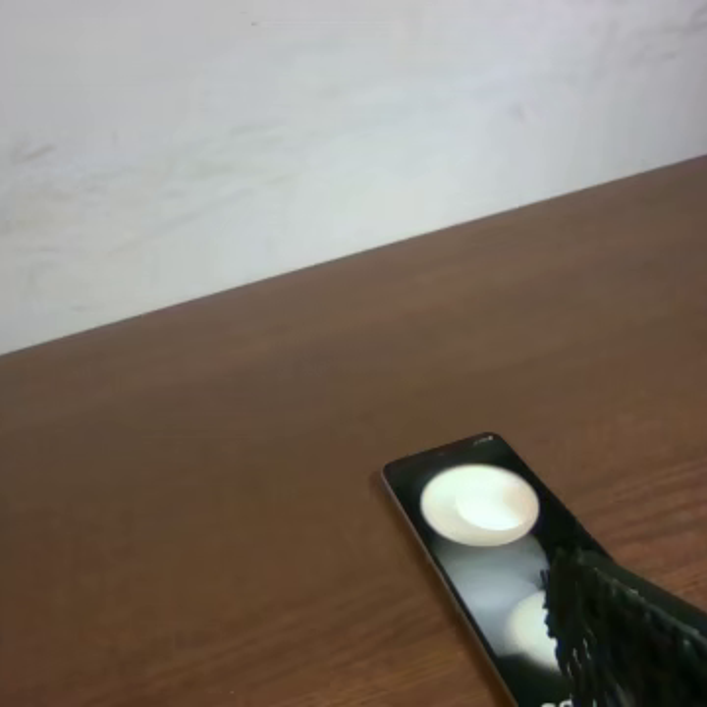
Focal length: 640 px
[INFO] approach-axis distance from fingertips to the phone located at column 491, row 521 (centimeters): 17.1
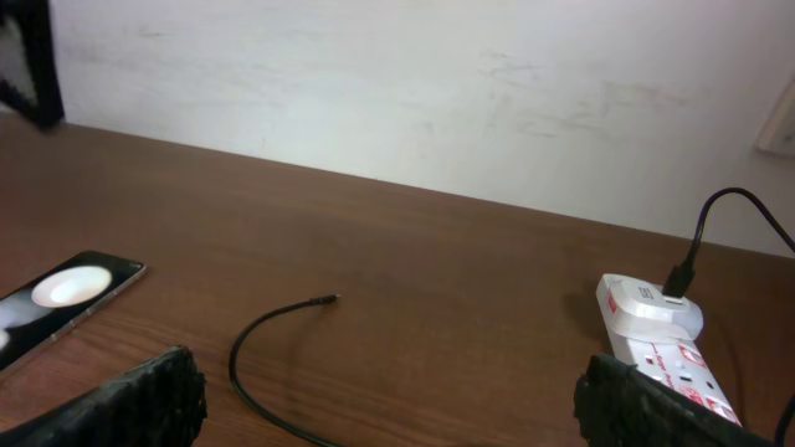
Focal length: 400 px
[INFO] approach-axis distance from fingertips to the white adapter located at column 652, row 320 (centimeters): 19.3
